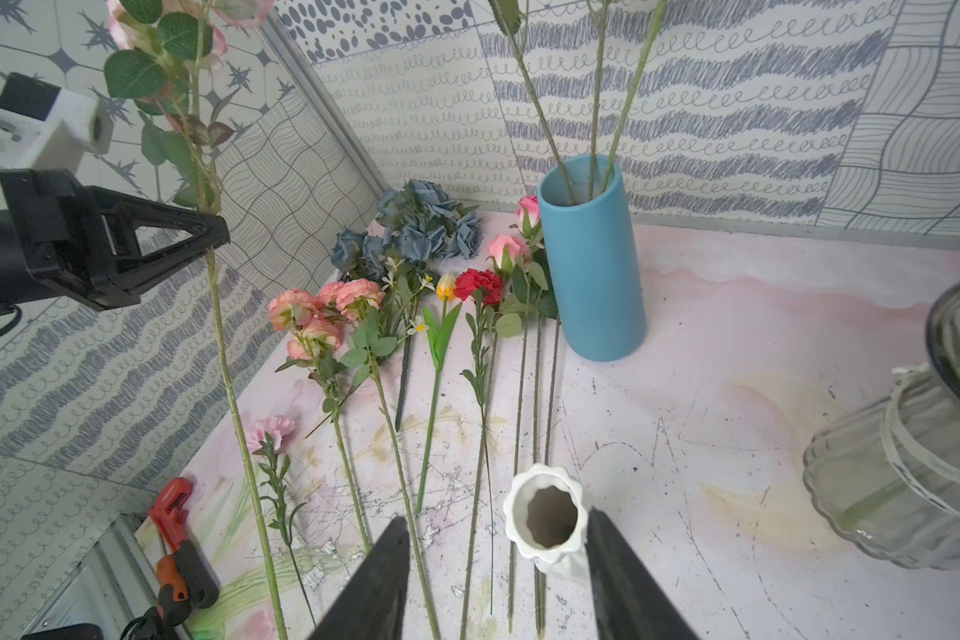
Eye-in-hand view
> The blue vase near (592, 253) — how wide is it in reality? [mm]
80 mm
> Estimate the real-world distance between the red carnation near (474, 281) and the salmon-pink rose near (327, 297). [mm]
269 mm
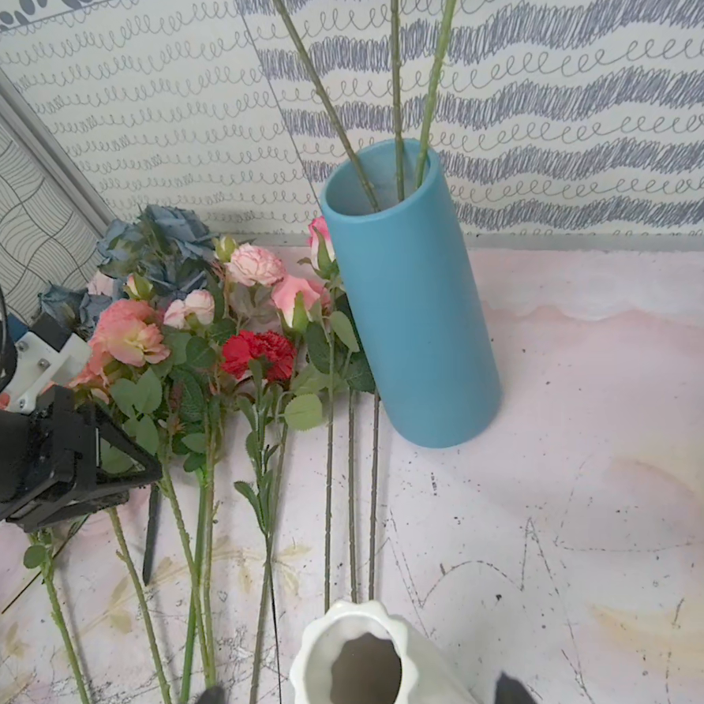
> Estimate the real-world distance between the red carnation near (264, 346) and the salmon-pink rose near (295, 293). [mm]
70 mm
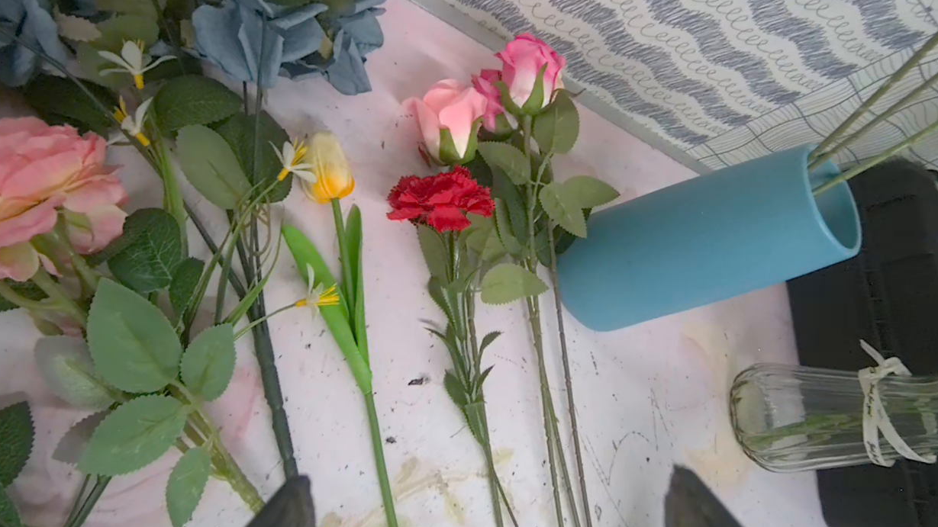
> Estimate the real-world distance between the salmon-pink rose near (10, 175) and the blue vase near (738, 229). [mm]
374 mm
